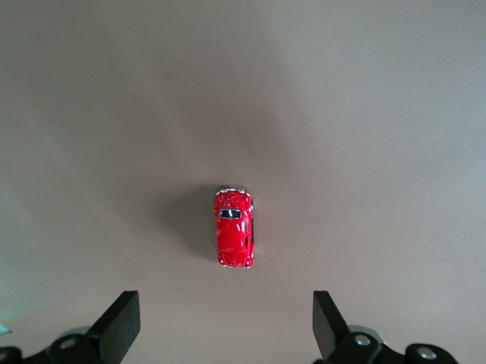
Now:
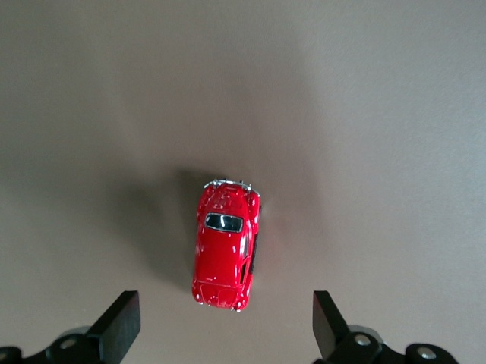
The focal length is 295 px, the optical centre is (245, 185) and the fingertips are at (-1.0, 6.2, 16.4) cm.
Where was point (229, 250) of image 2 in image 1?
[236, 230]
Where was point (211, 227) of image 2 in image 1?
[224, 217]
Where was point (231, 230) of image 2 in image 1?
[235, 217]
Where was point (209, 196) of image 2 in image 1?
[220, 199]
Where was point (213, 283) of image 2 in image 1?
[230, 251]
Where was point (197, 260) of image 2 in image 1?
[218, 239]
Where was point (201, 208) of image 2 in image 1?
[216, 207]
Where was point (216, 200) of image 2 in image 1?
[224, 201]
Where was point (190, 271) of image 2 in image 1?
[215, 246]
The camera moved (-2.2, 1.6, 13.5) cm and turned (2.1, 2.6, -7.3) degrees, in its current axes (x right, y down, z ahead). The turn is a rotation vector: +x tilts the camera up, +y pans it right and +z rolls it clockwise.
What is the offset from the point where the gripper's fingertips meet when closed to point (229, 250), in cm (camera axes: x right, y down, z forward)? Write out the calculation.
In image 1: (236, 230)
Lens distortion: small
Corrected for the turn = (236, 230) rotated by (-2.1, -2.6, 7.3) degrees = (216, 239)
Parallax in x = 216 - 229 = -13 px
Pixels from centre = 216 - 245 = -29 px
Depth = (focal length * move right - pixels from centre * move ahead) / parallax = (295 * (-2.2) - (-29) * 13.5) / (-13) = (-649 - (-391.5)) / (-13) = -257.5 / (-13) = 19.8 cm
Right of the camera = (x - centre x) * depth / focal length = (229 - 245) * 19.8 / 295 = -1.1 cm
Down from the camera = (y - centre y) * depth / focal length = (250 - 185) * 19.8 / 295 = 4.4 cm
Offset = (right, down, depth) - fingertips = (-1.1, 4.4, 19.8) - (-1.0, 6.2, 16.4) = (-0.1, -1.8, 3.4) cm
Is that point where the fingertips would close? no
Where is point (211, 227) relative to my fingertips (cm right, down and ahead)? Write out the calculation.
In image 1: (224, 217)
Lens distortion: small
Corrected for the turn = (224, 217) rotated by (-2.1, -2.6, 7.3) degrees = (206, 224)
Parallax in x = 206 - 211 = -5 px, too small to triangulate
Depth: about 19.8 cm
Right of the camera = (x - centre x) * depth / focal length = (211 - 245) * 19.8 / 295 = -2.3 cm
Down from the camera = (y - centre y) * depth / focal length = (227 - 185) * 19.8 / 295 = 2.8 cm
Offset = (right, down, depth) - fingertips = (-2.3, 2.8, 19.8) - (-1.0, 6.2, 16.4) = (-1.3, -3.4, 3.4) cm
Is that point where the fingertips would close? no
